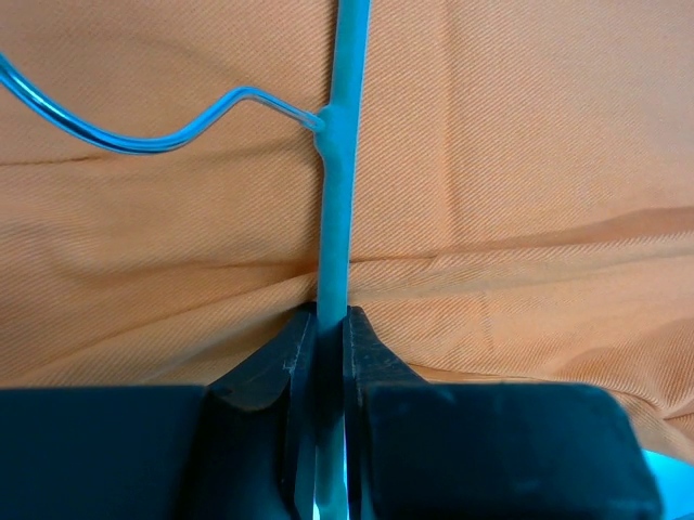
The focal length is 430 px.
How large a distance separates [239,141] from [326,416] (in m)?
0.080

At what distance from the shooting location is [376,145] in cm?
12.6

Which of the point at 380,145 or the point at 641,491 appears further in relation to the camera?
the point at 380,145

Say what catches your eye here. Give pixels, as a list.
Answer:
- hanger (337, 217)

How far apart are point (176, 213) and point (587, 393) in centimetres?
10.8

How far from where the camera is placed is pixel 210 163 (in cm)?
11.8

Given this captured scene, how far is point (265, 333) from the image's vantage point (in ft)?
0.417

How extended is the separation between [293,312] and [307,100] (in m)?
0.062

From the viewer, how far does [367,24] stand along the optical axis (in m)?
0.113

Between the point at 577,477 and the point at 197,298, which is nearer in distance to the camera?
the point at 577,477

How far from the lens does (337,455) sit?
12.1 cm

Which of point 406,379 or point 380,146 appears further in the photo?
point 380,146

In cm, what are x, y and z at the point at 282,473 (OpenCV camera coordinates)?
(-1.0, 3.0, 6.2)

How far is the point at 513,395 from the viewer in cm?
3.4

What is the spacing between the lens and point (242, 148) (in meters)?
0.120

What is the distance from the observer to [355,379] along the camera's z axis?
7.9 centimetres

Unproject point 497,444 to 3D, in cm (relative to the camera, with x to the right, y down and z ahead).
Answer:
(1.1, 1.3, 3.1)
